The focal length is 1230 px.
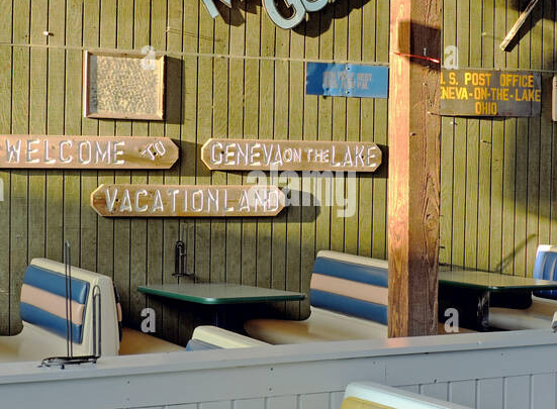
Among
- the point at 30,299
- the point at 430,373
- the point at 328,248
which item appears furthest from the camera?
the point at 328,248

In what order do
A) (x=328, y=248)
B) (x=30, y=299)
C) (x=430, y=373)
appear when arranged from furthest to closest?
(x=328, y=248), (x=30, y=299), (x=430, y=373)

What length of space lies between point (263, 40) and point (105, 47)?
89cm

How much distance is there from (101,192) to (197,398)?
3.20 m

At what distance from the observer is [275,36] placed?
264 inches

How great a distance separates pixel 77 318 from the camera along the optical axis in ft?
17.0

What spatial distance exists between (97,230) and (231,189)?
77 cm

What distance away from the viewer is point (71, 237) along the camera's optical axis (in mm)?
6190

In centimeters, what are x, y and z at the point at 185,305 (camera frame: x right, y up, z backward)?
(-50, -54, -654)

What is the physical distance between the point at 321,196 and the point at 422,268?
2092mm

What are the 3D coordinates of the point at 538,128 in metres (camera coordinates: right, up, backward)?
(1.58, 0.46, -7.44)

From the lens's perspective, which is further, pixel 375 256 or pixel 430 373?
pixel 375 256

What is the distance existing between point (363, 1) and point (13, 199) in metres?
2.27

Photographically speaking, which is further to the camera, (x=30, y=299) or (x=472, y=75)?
(x=472, y=75)

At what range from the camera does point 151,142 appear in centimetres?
632

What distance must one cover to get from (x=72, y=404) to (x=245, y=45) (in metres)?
3.91

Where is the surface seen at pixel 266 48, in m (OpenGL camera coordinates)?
(-0.07, 0.84, -6.68)

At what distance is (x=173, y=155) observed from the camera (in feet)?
20.9

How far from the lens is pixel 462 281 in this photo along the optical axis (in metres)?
6.07

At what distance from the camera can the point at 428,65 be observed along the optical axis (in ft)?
15.5

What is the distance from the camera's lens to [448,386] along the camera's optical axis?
139 inches

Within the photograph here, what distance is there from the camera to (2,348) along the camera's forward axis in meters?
5.66

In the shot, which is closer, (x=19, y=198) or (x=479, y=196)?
(x=19, y=198)
